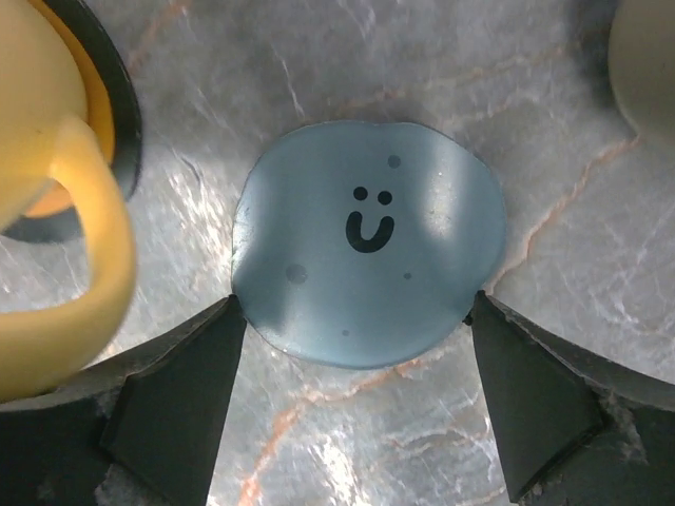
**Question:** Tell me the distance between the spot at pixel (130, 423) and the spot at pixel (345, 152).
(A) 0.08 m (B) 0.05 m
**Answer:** A

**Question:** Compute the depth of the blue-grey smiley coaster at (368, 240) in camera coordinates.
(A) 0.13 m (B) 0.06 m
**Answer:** A

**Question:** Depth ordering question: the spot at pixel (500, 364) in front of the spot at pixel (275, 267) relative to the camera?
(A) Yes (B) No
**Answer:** A

